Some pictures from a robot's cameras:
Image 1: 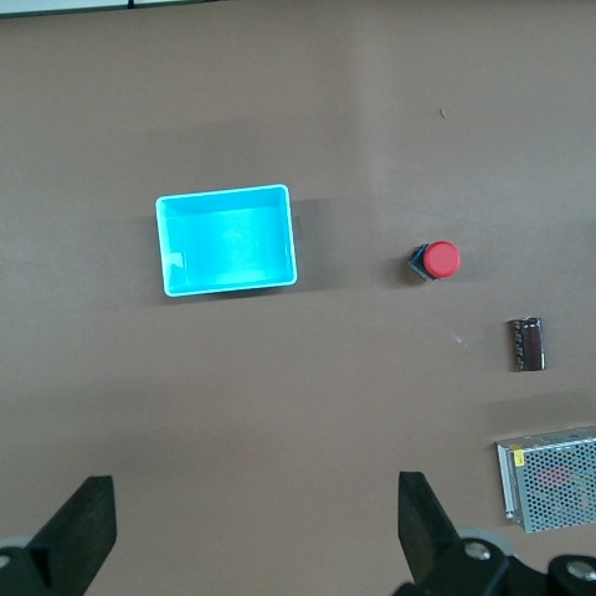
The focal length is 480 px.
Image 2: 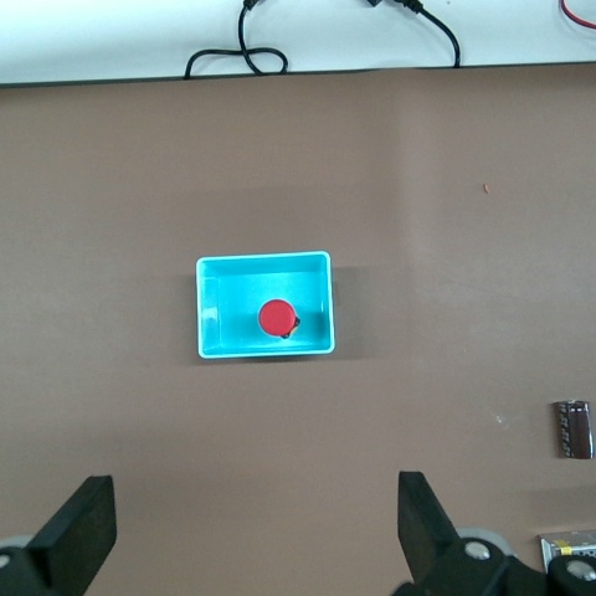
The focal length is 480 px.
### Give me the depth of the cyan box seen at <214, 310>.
571 mm

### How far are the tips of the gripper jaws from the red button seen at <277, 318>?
340 mm

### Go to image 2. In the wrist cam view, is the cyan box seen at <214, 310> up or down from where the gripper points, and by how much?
17 mm up

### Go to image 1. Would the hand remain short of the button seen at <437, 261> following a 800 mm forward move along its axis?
no

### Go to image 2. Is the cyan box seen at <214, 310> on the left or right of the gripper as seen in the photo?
left

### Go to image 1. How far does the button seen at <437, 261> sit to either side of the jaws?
166 mm to the right

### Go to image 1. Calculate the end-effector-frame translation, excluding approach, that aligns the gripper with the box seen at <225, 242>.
68 mm to the left, then 99 mm up

